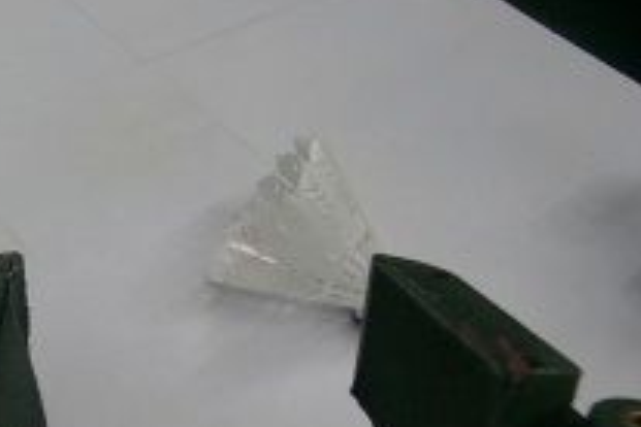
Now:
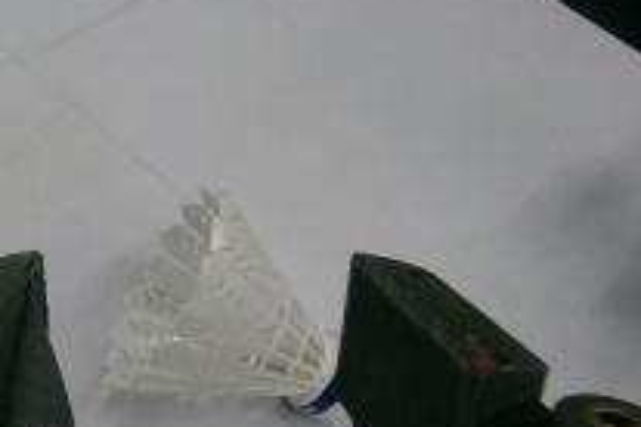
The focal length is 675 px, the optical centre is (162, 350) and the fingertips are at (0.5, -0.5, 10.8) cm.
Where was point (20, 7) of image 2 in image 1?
[143, 24]
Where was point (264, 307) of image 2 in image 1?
[338, 238]
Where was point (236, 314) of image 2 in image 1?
[315, 242]
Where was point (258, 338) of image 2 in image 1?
[332, 264]
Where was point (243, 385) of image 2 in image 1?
[318, 298]
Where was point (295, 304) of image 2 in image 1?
[367, 235]
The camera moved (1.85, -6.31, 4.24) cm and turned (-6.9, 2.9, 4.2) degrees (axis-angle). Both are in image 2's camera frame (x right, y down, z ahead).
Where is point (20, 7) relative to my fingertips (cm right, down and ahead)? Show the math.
Same point in image 1: (143, 24)
Lens distortion: small
With the camera's turn undone = (143, 24) rotated by (6.9, -2.9, -4.2) degrees = (77, -81)
Disparity in y = -81 − 7 = -88 px
Pixels from centre = -81 − 350 = -431 px
Depth = (focal length × move down − pixels from centre × move ahead) / disparity = (675 × (-6.31) − (-431) × 4.24) / (-88) = (-4259.25 − (-1827.44)) / (-88) = -2431.81 / (-88) = 27.6 cm
Right of the camera ≈ -5.9 cm
Down from the camera ≈ -14.2 cm
Offset = (right, down, depth) − fingertips = (-5.9, -14.2, 27.6) − (0.5, -0.5, 10.8) = (-6.4, -13.7, 16.8) cm
If I closed now, would that point be between the fingertips? no
